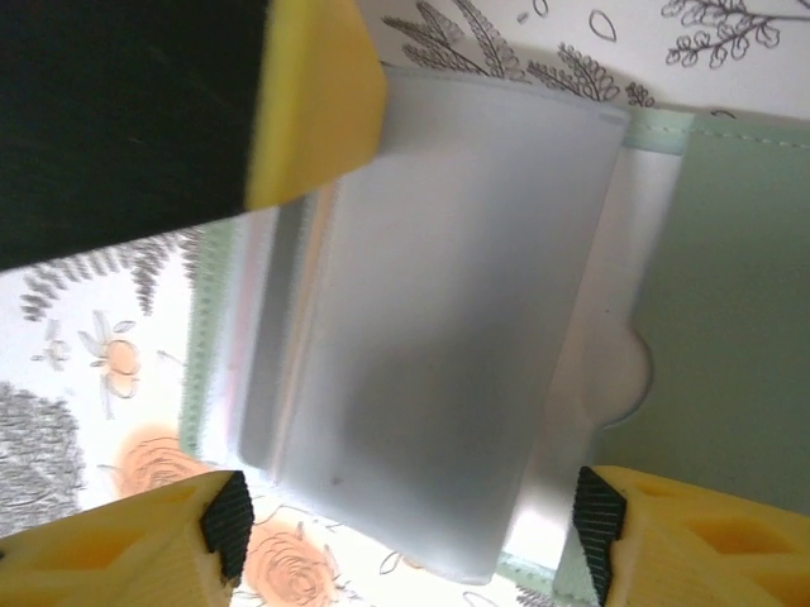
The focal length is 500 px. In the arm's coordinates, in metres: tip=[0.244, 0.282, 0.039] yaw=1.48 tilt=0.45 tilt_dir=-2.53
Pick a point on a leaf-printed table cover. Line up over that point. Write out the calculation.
Leaf-printed table cover: at (94, 321)
Going straight down, the gripper lands at: (439, 450)
Offset right in the image ≈ -0.104 m
Offset up in the image ≈ 0.027 m
Image right, in the arm's axes = (cos(yaw), sin(yaw)) = (cos(1.48), sin(1.48)) = (0.091, 0.996)
Image up, in the arm's axes = (-sin(yaw), cos(yaw)) = (-0.996, 0.091)
Move = offset right · image right + offset up · image up = -0.104 · (0.091, 0.996) + 0.027 · (-0.996, 0.091) = (-0.036, -0.101) m
New position = tip + move = (0.244, 0.282) + (-0.036, -0.101) = (0.208, 0.181) m
Distance to move = √((-0.036)² + (-0.101)²) = 0.107 m
Lined up to begin with (within 0.02 m)? 0.107 ≥ 0.02, so no
